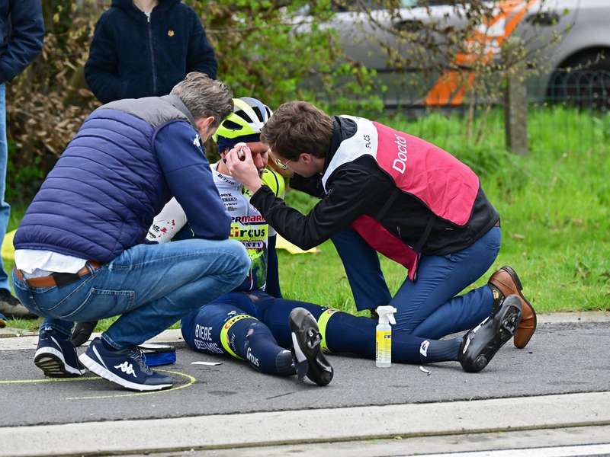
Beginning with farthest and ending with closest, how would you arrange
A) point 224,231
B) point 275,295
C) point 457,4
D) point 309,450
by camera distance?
point 457,4, point 275,295, point 224,231, point 309,450

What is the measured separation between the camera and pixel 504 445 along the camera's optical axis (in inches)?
315

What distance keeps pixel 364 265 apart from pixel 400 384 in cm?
150

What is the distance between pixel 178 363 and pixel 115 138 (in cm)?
176

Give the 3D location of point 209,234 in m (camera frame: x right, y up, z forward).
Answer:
(-0.39, -0.02, 9.32)

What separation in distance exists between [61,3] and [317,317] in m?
9.25

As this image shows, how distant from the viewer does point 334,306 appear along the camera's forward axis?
13024 millimetres

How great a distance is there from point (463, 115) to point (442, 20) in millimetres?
2884

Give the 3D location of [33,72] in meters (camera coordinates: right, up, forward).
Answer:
(-2.26, 1.30, 19.22)

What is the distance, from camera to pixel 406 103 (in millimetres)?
22490

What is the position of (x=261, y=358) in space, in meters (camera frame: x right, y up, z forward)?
(-0.19, -0.55, 9.84)

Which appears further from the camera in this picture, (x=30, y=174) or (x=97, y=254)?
(x=30, y=174)

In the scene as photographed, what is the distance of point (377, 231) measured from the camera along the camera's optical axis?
10658 millimetres

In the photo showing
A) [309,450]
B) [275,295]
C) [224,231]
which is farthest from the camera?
[275,295]

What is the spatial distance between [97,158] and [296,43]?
1076 cm

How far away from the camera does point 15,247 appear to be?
29.9 ft

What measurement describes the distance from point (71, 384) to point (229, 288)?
79 centimetres

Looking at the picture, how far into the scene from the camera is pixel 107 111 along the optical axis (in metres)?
9.33

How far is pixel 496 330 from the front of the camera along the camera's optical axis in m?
9.86

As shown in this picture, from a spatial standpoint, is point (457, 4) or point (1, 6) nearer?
point (1, 6)

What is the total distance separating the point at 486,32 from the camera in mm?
20399

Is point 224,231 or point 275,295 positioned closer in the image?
point 224,231

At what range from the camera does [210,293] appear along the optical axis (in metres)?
9.35
